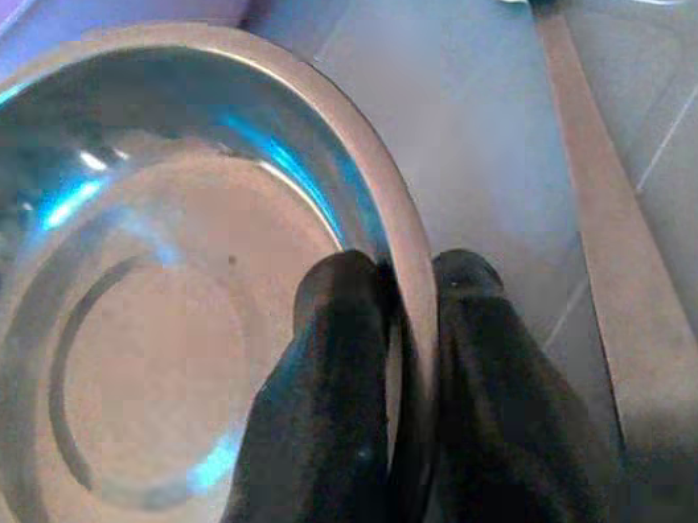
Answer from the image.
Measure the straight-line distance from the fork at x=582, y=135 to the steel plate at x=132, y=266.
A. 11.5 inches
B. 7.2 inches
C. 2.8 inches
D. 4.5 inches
D

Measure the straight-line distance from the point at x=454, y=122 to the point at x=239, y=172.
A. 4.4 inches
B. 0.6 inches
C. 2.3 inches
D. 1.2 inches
C

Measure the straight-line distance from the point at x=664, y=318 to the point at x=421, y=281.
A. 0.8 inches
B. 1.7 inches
B

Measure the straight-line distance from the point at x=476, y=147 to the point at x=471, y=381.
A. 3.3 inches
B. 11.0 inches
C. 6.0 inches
A

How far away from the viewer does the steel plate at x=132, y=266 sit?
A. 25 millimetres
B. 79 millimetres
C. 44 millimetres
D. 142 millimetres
D

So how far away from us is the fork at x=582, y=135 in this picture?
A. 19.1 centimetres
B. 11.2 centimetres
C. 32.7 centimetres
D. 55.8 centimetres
B

